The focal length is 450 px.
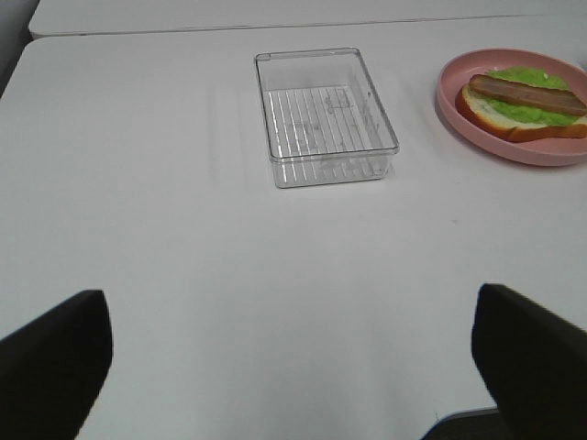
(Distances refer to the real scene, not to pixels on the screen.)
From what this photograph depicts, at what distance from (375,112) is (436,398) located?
302 millimetres

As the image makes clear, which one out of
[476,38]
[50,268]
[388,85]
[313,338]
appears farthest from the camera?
[476,38]

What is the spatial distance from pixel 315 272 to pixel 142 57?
41.3cm

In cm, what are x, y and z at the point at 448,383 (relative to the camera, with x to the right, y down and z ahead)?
(12.1, 14.1, 35.1)

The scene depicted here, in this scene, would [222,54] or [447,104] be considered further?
[222,54]

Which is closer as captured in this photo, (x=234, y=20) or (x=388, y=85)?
(x=388, y=85)

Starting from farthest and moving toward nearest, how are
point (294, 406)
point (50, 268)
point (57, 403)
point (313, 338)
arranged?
point (50, 268) → point (313, 338) → point (294, 406) → point (57, 403)

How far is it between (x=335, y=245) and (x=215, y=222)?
12.0 centimetres

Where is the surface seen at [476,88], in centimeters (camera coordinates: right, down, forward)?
(22.2, -13.4, 54.8)

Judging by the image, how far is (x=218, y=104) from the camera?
1.867ft

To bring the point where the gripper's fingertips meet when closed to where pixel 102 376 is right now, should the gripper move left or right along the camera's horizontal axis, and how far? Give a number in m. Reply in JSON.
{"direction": "left", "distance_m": 0.048}

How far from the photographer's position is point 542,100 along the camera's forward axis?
52.7 cm

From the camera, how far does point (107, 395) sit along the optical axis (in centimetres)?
34.1

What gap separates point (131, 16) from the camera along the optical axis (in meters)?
0.705

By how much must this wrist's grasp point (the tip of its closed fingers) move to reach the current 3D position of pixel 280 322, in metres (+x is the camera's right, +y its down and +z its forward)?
(-0.009, 0.071, 0.260)

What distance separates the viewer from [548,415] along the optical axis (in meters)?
0.092

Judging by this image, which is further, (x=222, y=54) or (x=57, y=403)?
(x=222, y=54)

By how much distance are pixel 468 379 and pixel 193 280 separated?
239 millimetres

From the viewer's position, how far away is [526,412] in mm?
99

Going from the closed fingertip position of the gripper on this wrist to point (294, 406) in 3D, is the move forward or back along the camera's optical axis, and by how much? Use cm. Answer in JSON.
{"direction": "forward", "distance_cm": 21.7}

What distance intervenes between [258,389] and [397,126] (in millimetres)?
345

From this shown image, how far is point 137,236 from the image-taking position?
1.432 feet

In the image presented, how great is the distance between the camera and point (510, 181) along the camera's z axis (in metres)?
0.492

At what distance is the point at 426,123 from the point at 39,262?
44.3 cm

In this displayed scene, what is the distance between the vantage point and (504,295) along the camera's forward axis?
109 millimetres

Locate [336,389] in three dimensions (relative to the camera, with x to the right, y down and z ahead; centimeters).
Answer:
(3.4, 14.4, 34.6)

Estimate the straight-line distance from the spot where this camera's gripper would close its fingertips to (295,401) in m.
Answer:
0.250
